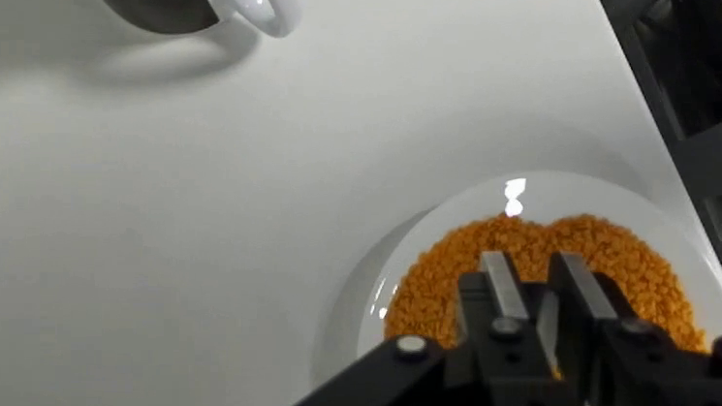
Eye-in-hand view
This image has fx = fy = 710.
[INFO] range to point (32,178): 0.35 metres
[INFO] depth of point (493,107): 0.36 metres
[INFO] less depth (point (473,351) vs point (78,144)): point (473,351)
